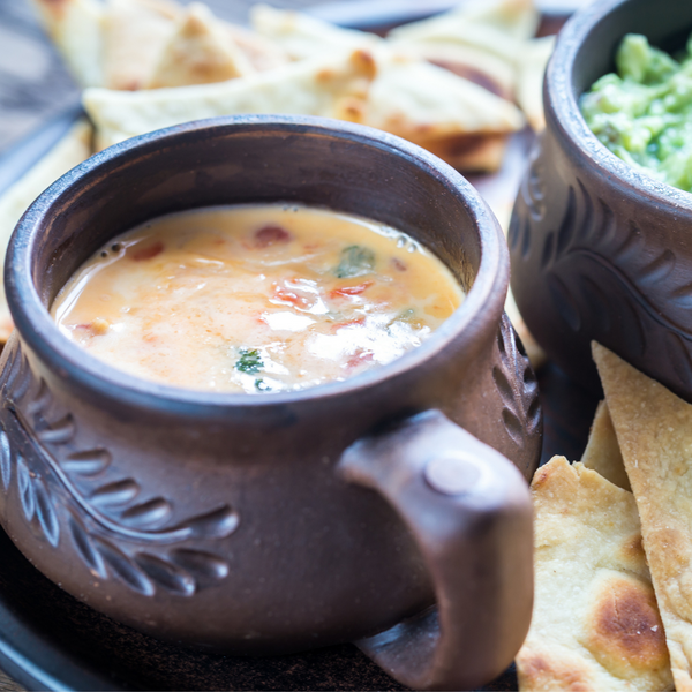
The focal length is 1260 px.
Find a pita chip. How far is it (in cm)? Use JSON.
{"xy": [238, 97], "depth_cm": 38.6}
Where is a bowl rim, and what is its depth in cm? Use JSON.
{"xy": [223, 403], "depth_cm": 21.9}
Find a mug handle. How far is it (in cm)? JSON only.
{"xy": [453, 549], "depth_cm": 20.9}
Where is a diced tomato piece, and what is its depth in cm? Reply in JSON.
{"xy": [350, 290], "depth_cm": 28.3}
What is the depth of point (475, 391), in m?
0.241
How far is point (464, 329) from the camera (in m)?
0.232
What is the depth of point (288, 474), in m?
0.225
